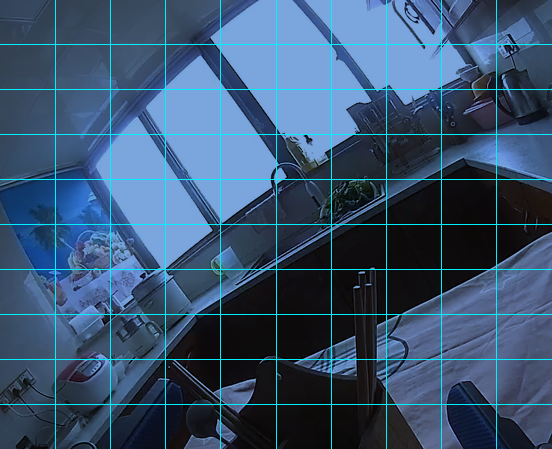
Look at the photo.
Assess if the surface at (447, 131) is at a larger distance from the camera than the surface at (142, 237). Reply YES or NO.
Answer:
NO
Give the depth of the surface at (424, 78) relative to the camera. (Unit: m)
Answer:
1.67 m
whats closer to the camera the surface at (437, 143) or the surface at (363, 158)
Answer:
the surface at (437, 143)
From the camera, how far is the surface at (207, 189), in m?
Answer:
2.25 m
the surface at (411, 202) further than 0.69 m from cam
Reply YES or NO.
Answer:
YES
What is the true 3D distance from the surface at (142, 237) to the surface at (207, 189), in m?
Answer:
0.71 m
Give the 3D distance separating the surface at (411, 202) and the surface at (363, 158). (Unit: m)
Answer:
0.58 m
